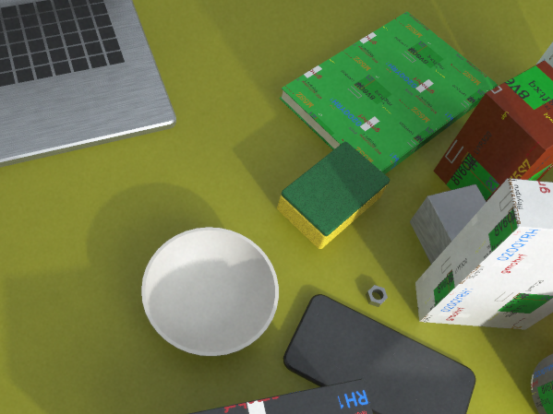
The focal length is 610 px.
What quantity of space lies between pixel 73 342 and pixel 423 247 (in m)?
0.332

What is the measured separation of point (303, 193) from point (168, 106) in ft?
0.566

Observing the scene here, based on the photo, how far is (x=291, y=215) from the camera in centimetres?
57.8

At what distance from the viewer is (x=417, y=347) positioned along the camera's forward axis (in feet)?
1.761

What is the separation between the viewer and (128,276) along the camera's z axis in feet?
1.767

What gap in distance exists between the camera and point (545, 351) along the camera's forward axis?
56.1 cm

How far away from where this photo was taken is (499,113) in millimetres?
534

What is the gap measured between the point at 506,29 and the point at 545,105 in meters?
0.271

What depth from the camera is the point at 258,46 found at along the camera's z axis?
69.7cm

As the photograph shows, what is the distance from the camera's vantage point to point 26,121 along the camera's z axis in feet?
1.933

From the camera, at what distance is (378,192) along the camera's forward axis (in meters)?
0.589

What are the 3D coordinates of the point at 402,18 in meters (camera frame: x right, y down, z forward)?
(0.149, -0.222, 0.726)

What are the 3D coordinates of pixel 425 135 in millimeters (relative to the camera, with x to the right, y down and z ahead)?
(154, -75, 643)

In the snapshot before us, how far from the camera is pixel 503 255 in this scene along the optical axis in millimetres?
435

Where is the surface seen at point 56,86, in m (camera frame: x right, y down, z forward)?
(-0.226, -0.125, 0.615)
